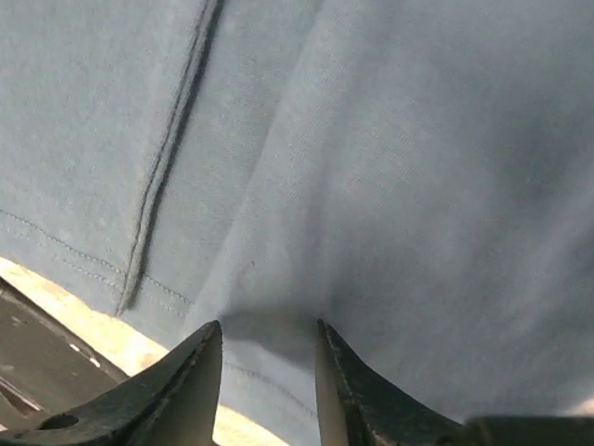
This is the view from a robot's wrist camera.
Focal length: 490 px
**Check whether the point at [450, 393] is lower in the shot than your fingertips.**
Yes.

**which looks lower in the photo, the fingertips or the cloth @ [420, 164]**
In the photo, the fingertips appear lower than the cloth @ [420, 164].

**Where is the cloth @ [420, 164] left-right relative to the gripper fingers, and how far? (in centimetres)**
3.7 cm to the right.

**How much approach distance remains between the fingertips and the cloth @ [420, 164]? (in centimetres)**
0.9 cm from the fingertips.

